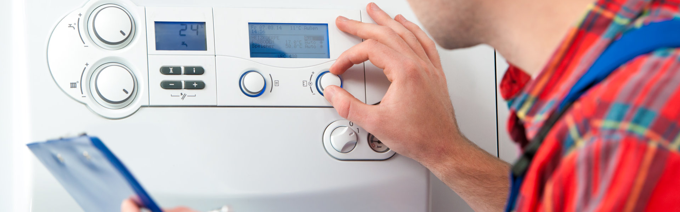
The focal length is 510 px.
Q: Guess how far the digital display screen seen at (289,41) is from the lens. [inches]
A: about 22.0 in
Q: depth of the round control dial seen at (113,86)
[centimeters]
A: about 52.2 cm
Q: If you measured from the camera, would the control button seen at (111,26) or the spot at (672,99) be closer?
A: the spot at (672,99)
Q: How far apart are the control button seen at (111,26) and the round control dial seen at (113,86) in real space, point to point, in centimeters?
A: about 6.2 cm
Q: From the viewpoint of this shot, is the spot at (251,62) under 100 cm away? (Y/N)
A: Y
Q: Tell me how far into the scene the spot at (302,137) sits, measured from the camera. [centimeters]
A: about 55.3 cm
